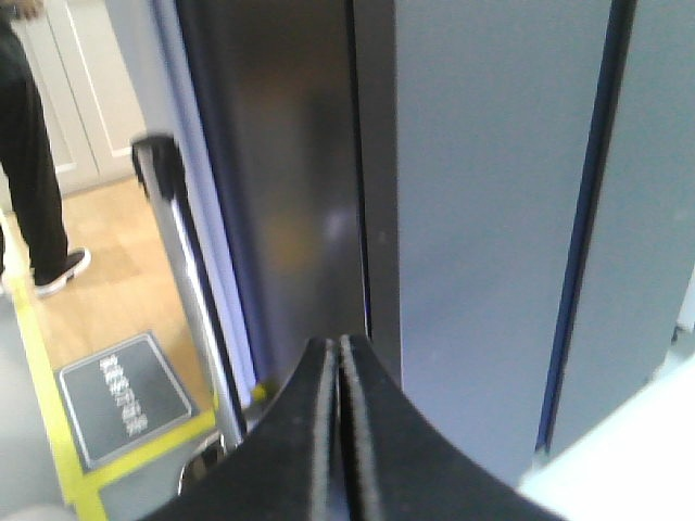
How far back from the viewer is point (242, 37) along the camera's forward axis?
81.0cm

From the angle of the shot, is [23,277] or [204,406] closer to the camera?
[204,406]

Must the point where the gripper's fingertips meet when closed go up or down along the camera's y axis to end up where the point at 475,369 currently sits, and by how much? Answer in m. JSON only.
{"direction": "down", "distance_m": 0.185}

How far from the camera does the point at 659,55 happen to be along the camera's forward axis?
2.689ft

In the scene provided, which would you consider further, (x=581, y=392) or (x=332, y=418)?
(x=581, y=392)

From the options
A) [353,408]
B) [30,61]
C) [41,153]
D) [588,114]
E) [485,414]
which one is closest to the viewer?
[353,408]

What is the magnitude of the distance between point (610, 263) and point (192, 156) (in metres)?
0.842

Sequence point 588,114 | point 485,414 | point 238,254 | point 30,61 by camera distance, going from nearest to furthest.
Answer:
1. point 588,114
2. point 485,414
3. point 238,254
4. point 30,61

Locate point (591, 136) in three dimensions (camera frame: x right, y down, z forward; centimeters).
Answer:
(39.1, -15.6, 82.1)

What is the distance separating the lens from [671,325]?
1.364 m

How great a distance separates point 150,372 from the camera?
5.352 ft

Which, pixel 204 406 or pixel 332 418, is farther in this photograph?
pixel 204 406

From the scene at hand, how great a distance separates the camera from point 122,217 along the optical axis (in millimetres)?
2511

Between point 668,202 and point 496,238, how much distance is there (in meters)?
0.507

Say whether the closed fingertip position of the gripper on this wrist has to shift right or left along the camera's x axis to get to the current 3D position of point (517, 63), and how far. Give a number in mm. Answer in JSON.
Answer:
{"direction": "right", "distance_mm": 219}

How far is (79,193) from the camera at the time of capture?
2776mm

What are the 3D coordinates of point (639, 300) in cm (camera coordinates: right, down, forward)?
(65.4, 13.3, 116.1)

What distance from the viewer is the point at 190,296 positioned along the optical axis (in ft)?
3.199

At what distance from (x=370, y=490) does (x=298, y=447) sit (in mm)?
14

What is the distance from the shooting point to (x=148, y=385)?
158.7 cm

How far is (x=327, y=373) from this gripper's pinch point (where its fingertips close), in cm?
2.4

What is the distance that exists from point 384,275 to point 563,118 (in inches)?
12.99

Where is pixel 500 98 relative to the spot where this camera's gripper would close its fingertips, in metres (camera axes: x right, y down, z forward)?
(0.200, -0.200, 0.533)

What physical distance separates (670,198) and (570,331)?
0.326 metres

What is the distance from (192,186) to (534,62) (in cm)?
71.6

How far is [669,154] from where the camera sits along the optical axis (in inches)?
38.19

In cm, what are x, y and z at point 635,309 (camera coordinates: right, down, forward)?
(65.4, 15.6, 117.3)
